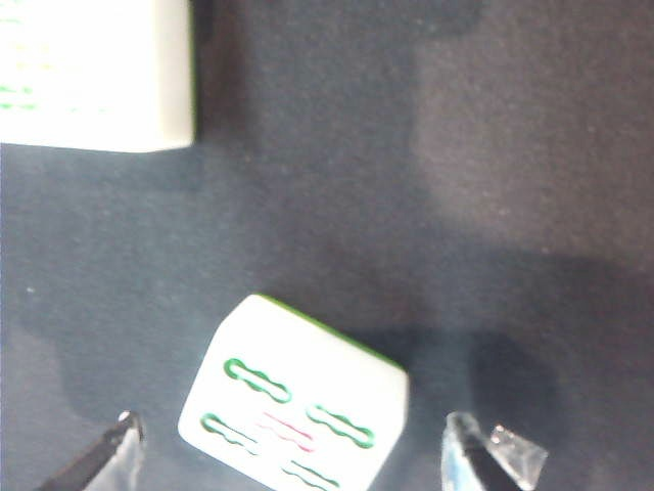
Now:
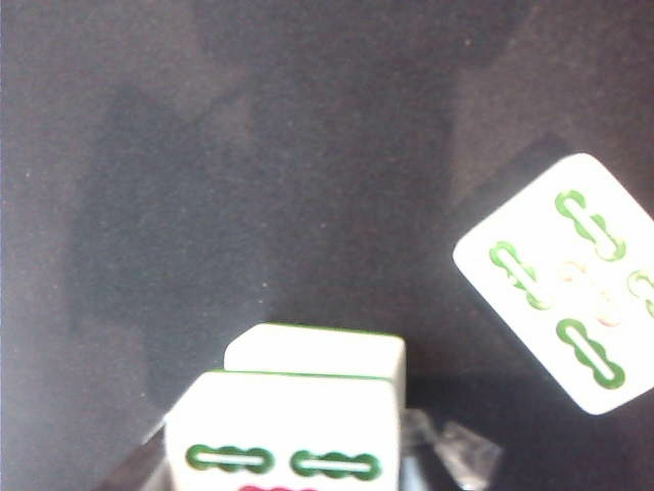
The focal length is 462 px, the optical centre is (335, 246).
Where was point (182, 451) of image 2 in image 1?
moved
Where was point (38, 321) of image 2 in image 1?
out of view
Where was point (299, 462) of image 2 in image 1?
moved
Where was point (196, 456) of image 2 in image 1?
moved
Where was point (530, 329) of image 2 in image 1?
out of view
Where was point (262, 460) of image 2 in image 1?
moved
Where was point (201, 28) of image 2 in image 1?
out of view
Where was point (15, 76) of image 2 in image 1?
out of view
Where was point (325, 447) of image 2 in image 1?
moved
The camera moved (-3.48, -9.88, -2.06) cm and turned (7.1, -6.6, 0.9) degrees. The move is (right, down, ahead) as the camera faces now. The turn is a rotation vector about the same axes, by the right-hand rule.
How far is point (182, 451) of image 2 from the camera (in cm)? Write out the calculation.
Same point in image 1: it moved, so can't triangulate
Depth ≈ 8.4 cm
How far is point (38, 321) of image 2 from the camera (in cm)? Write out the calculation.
Same point in image 1: out of view, so can't triangulate
Depth ≈ 16.4 cm
